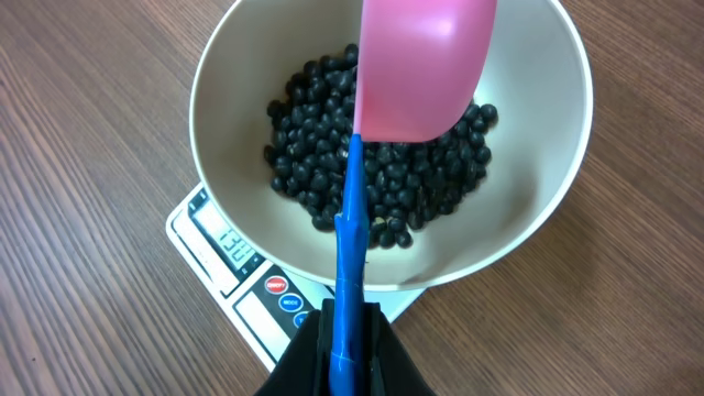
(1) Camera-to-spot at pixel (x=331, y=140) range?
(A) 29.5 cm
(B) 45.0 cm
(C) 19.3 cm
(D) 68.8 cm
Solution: C
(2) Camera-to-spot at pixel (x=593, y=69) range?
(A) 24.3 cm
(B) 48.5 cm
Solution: A
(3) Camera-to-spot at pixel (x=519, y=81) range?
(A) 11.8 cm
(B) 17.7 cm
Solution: B
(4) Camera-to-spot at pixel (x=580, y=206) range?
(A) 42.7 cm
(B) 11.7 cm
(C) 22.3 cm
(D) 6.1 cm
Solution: C
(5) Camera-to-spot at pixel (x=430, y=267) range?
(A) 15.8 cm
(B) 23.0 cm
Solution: A
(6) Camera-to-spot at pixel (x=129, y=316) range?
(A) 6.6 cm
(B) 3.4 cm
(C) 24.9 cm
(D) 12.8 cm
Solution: C
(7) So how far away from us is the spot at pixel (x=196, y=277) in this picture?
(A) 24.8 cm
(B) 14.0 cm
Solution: A
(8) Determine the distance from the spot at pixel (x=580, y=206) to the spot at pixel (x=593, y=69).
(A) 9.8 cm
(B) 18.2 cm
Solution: A
